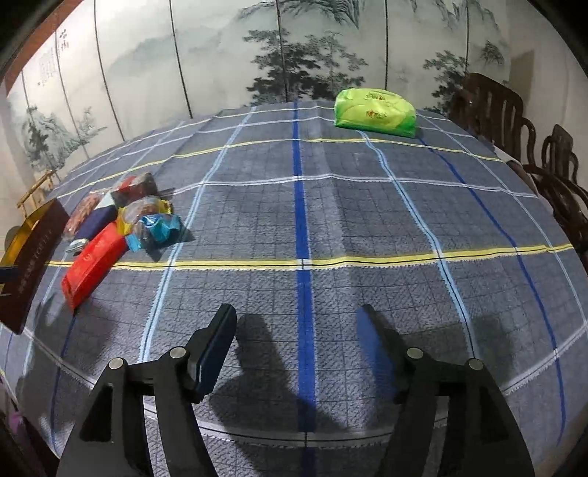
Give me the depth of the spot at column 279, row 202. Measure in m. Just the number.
0.199

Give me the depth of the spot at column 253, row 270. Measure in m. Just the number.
0.151

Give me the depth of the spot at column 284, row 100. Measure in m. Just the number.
0.887

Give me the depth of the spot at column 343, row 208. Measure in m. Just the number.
0.188

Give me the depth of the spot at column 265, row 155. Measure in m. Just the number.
0.271

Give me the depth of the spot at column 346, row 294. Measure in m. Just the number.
0.135

